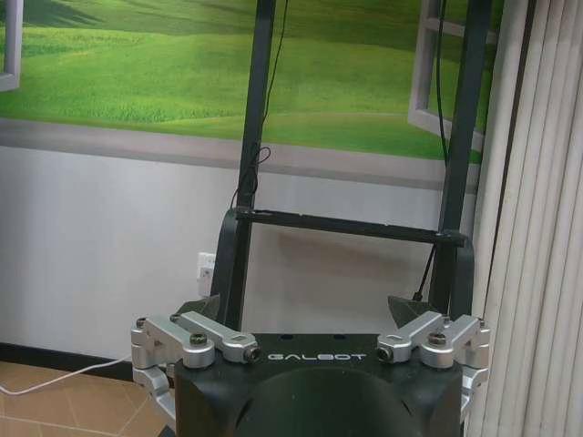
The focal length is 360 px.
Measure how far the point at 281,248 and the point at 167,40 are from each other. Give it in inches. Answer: Somewhere around 27.3 in.
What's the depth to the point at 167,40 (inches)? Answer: Estimated at 40.5 in.
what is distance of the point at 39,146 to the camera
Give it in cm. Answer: It's about 108.3 cm away.
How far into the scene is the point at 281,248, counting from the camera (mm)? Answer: I'd estimate 1048 mm.
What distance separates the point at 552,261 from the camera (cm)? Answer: It's 84.4 cm away.
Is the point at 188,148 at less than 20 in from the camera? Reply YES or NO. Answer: NO
